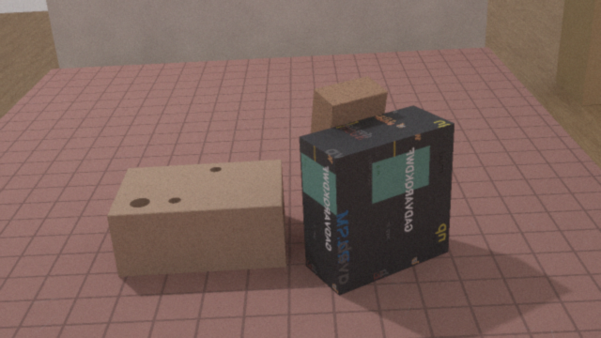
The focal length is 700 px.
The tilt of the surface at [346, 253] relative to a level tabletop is 90 degrees.
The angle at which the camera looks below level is 25 degrees.
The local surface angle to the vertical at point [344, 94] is 78 degrees.
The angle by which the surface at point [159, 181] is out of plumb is 90 degrees.
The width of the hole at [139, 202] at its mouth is 0.5 inches.
